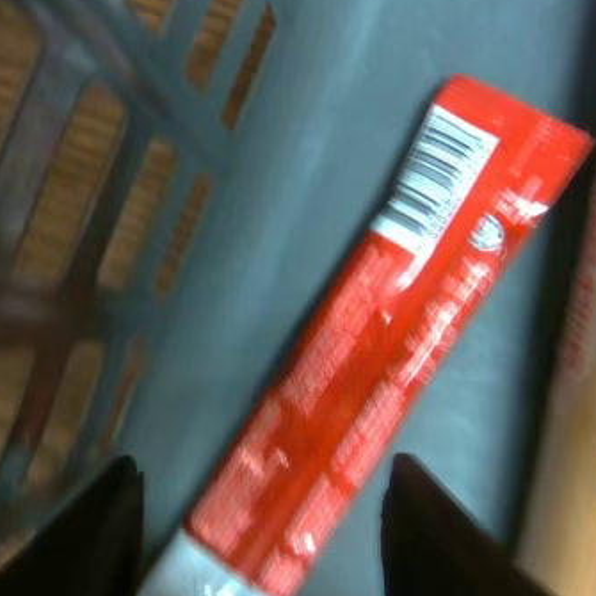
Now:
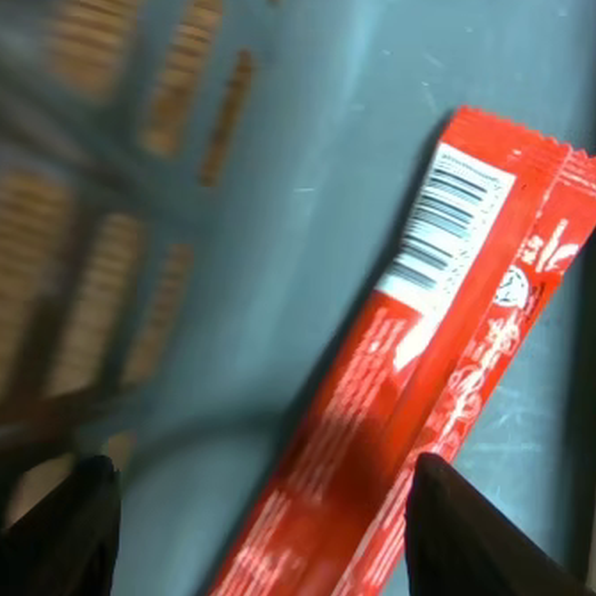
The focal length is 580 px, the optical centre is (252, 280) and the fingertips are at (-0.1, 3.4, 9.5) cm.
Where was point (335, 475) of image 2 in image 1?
[325, 390]
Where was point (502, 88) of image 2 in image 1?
[492, 61]
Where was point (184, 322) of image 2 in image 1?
[196, 259]
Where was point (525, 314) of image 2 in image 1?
[500, 259]
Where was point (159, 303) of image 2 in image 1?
[177, 237]
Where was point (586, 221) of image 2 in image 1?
[555, 180]
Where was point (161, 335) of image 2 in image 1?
[175, 269]
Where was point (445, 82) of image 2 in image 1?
[443, 53]
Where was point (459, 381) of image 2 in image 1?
[439, 314]
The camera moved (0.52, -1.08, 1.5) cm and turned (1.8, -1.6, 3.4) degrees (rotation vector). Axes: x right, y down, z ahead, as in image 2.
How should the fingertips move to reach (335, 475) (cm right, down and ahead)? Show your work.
In image 1: (325, 390)
Lens distortion: small
With the camera's turn undone = (325, 390) rotated by (-1.8, 1.6, -3.4) degrees = (349, 404)
Shift in y = 404 - 475 = -71 px
Pixels from centre = 404 - 280 = 124 px
Depth = (focal length * move down - pixels from centre * move ahead) / shift = (580 * (-1.08) - 124 * 1.5) / (-71) = (-626.4 - 186) / (-71) = -812.4 / (-71) = 11.4 cm
Right of the camera = (x - centre x) * depth / focal length = (335 - 252) * 11.4 / 580 = 1.6 cm
Down from the camera = (y - centre y) * depth / focal length = (475 - 280) * 11.4 / 580 = 3.8 cm
From the fingertips = (right, down, depth) - fingertips = (1.6, 3.8, 11.4) - (-0.1, 3.4, 9.5) = (1.7, 0.4, 1.9) cm
If I closed now, would that point be between the fingertips? maybe
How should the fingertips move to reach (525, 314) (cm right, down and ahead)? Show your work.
In image 1: (500, 259)
Lens distortion: small
With the camera's turn undone = (500, 259) rotated by (-1.8, 1.6, -3.4) degrees = (518, 262)
Shift in y = 262 - 314 = -52 px
Pixels from centre = 262 - 280 = -18 px
Depth = (focal length * move down - pixels from centre * move ahead) / shift = (580 * (-1.08) - (-18) * 1.5) / (-52) = (-626.4 - (-27)) / (-52) = -599.4 / (-52) = 11.5 cm
Right of the camera = (x - centre x) * depth / focal length = (525 - 252) * 11.5 / 580 = 5.4 cm
Down from the camera = (y - centre y) * depth / focal length = (314 - 280) * 11.5 / 580 = 0.7 cm
From the fingertips = (right, down, depth) - fingertips = (5.4, 0.7, 11.5) - (-0.1, 3.4, 9.5) = (5.5, -2.7, 2.0) cm
If I closed now, would that point be between the fingertips? no
